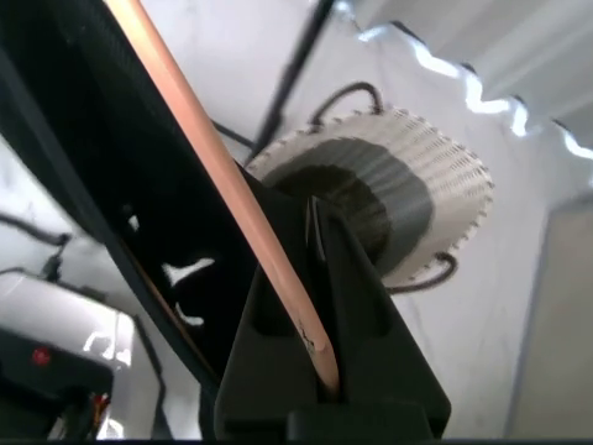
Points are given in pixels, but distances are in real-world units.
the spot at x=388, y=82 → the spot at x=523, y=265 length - 73 cm
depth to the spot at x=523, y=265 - 134 cm
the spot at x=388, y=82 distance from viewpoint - 129 cm
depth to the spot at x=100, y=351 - 72 cm
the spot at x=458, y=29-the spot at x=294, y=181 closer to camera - The spot at x=294, y=181
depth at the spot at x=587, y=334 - 112 cm
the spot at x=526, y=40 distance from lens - 114 cm
